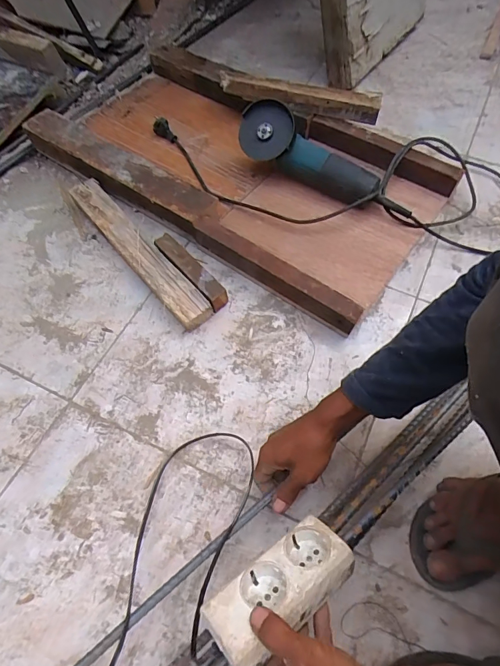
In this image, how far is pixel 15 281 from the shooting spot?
2.259 feet

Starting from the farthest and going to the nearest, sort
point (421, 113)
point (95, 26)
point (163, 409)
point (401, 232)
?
point (95, 26) → point (421, 113) → point (401, 232) → point (163, 409)

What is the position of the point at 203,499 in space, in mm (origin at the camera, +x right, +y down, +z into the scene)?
(-59, 214, 519)

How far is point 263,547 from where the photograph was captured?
494mm

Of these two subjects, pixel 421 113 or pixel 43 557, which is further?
pixel 421 113

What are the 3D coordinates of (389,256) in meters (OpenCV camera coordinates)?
(0.243, -0.135, 0.707)

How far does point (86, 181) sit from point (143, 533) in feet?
2.039

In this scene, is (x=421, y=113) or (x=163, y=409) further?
(x=421, y=113)

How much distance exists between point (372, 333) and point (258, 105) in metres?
0.459

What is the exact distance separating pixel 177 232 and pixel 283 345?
0.988ft

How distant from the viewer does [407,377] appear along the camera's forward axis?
393mm

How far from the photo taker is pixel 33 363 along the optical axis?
614 millimetres

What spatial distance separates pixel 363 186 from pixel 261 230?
198 mm

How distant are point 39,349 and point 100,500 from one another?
25.6 cm

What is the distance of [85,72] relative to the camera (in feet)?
3.416

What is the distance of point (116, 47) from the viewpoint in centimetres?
114.4

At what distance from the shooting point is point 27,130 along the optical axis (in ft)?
2.620

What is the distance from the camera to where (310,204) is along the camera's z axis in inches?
29.66

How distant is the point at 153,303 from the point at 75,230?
232mm

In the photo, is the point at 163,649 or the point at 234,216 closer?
the point at 163,649

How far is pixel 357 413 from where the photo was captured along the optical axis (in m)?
0.423

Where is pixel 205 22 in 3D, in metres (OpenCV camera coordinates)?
(-0.127, -0.886, 1.156)

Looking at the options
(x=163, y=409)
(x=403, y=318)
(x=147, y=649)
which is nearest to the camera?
(x=147, y=649)
